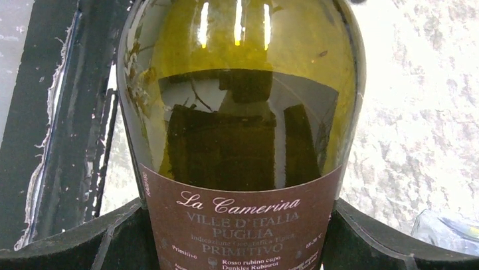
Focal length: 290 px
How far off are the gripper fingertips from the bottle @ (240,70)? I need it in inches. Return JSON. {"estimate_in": 3.7}
